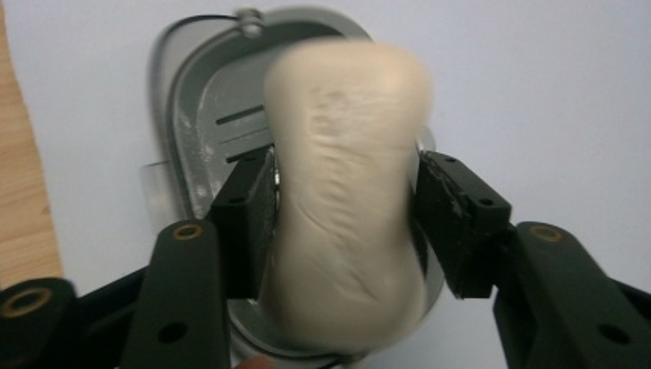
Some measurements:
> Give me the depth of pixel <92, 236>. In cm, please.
14.7 cm
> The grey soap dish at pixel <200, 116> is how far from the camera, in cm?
10.3 cm
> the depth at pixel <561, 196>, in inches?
6.6 in
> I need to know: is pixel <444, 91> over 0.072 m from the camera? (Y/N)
Y
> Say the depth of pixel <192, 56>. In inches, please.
4.0 in
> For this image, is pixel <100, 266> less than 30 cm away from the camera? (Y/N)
Y
